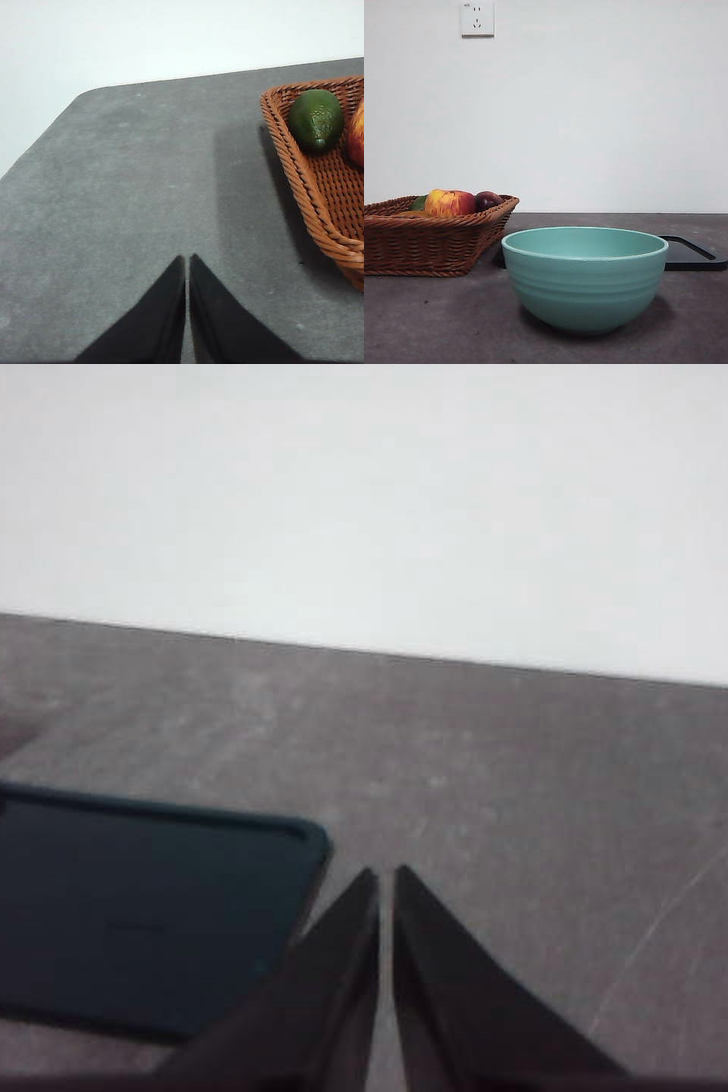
Query: how far away is the spot at column 343, row 704 from the spot at column 589, row 660
Answer in inches. Round it. Leave out the unit.
Result: 11
Query: Is the spot at column 343, row 704 in excess of 52 in from the lens?
Result: No
Query: So how far away from us is the tray located at column 81, row 910 in this picture in inches? Round it. Leave out the unit.
Result: 13
Query: Is the separation between the spot at column 589, row 660 and the camera under 10 in?
Result: No
Query: What depth would a depth sensor at the camera report for the spot at column 517, row 408 in inches? Round it. Leave out the unit.
Result: 24
Query: the depth at the spot at column 129, row 410 in inches? Round it. Leave out the unit.
Result: 27
Query: The spot at column 377, row 939 is how far from the camera in inches? Round it. Leave out the unit.
Result: 4
